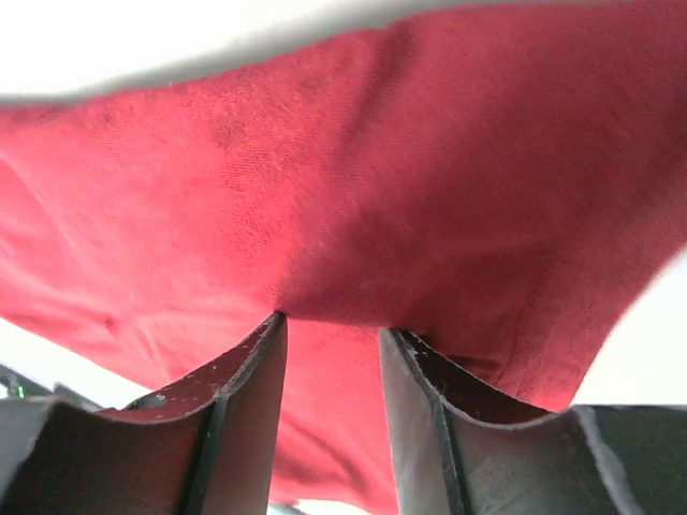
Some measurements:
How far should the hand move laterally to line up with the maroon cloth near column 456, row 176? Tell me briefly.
3.1 centimetres to the right or so.
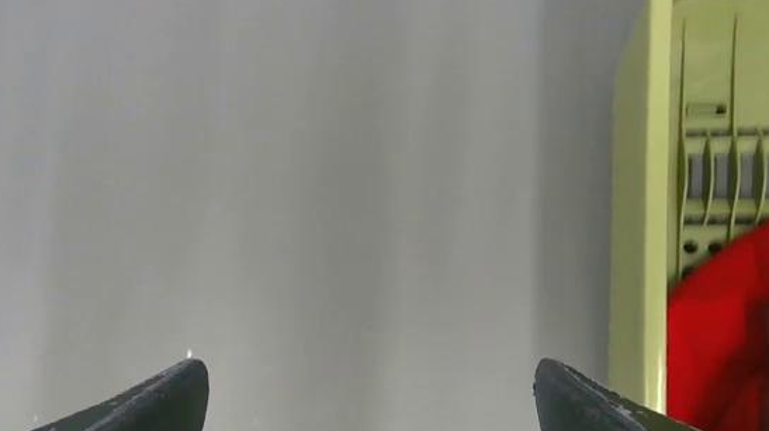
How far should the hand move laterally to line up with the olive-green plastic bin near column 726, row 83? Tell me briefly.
23.6 centimetres to the right or so.
